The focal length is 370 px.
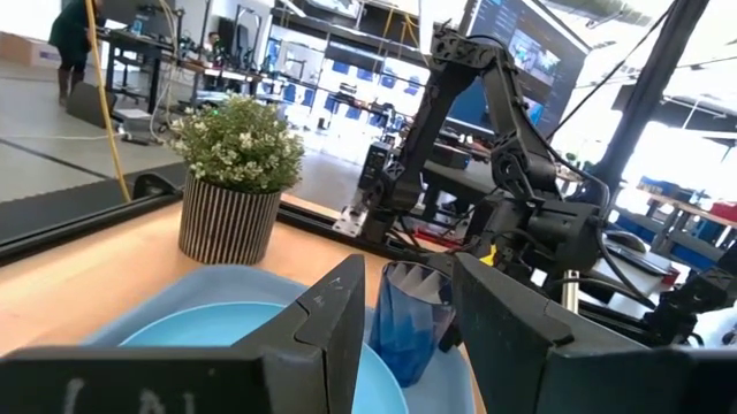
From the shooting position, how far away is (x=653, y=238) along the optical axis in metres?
3.900

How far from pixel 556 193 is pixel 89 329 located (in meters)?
0.550

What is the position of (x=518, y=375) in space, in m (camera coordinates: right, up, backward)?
(0.027, -0.030, -0.067)

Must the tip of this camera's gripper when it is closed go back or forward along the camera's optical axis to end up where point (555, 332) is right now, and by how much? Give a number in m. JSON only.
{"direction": "back", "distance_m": 0.048}

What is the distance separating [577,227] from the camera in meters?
0.397

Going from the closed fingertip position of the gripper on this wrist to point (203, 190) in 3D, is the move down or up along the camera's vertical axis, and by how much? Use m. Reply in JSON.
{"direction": "up", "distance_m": 0.046}

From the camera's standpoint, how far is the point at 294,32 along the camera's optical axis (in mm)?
5396

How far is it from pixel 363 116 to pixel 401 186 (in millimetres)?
4989

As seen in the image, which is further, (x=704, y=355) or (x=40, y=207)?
(x=40, y=207)

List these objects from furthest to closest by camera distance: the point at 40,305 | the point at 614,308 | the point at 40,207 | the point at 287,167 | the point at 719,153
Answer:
the point at 719,153 > the point at 40,207 > the point at 614,308 > the point at 287,167 > the point at 40,305

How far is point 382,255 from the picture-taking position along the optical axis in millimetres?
751

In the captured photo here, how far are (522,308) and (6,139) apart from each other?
4083 mm

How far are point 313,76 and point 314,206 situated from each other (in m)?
4.990

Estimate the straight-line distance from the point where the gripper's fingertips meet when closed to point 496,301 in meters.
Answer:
0.038

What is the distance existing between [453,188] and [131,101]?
4.842m

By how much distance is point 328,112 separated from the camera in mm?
5525

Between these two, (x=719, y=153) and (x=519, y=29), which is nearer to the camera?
(x=519, y=29)

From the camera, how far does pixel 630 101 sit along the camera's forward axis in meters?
0.638

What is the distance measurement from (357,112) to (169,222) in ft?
16.718

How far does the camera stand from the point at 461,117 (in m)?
1.168

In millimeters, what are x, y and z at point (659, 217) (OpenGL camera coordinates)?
(3275, -84, -4201)

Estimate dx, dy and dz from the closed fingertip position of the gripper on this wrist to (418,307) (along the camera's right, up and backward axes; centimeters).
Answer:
(3.8, -8.0, -27.1)

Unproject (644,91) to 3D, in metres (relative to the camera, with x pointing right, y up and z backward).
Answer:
(0.458, 0.201, -0.620)

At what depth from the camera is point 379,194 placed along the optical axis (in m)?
0.729

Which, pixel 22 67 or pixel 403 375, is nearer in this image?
pixel 403 375

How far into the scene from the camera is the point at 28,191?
2256mm

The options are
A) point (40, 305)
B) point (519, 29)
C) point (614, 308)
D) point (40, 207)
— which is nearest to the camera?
point (40, 305)
